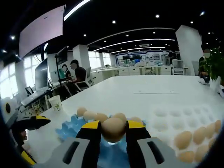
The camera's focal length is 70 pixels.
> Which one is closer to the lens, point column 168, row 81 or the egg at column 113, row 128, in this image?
The egg at column 113, row 128.
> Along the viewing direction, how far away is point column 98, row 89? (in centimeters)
60.8cm.
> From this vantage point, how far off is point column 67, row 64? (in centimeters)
415.2cm.
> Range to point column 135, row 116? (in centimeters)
24.2cm.
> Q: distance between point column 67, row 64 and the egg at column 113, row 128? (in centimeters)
535.5cm.
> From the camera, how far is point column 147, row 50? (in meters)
5.272m.
